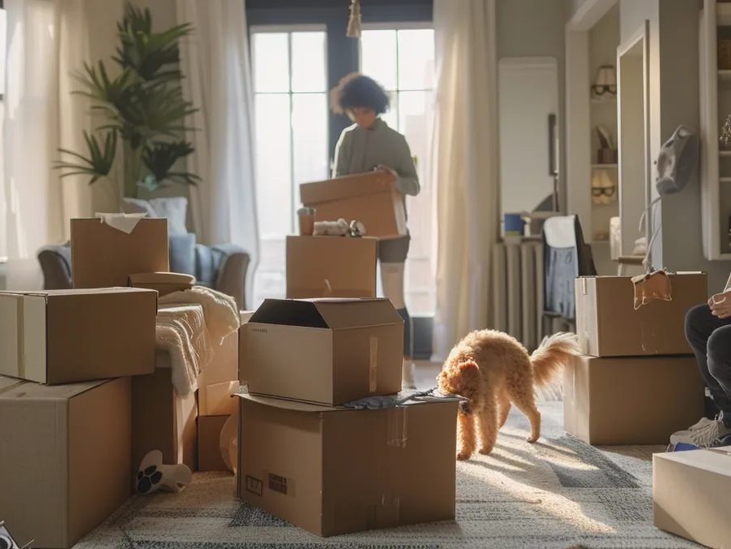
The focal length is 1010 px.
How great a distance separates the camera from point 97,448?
8.06 feet

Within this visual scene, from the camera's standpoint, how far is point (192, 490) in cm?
278

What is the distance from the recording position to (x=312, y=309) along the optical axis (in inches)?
94.5

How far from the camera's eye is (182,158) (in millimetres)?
6065

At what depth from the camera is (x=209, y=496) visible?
8.91 feet

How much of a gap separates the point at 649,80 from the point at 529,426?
5.98ft

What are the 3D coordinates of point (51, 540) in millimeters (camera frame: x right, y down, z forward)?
(-687, 584, 2278)

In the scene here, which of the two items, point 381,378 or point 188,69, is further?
point 188,69

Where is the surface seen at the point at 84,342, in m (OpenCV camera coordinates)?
(-0.68, 0.17, 2.51)

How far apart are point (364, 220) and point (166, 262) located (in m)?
1.20

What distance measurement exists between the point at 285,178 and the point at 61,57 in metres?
1.46

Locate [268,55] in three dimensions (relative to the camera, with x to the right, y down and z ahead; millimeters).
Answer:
(-591, -1339, 6231)

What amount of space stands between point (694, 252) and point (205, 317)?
2.33m

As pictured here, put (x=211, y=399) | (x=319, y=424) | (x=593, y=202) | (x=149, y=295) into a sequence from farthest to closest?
(x=593, y=202) > (x=211, y=399) > (x=149, y=295) > (x=319, y=424)

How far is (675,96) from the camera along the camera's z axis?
4354 millimetres

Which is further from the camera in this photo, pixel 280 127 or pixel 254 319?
pixel 280 127

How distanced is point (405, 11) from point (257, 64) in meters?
0.96

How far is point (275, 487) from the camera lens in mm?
2447

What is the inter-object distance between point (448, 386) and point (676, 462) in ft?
3.40

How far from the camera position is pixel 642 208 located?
5.20 m

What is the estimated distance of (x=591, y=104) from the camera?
5842mm

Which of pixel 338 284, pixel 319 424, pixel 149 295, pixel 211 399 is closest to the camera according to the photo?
pixel 319 424

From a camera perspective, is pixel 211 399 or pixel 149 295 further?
pixel 211 399
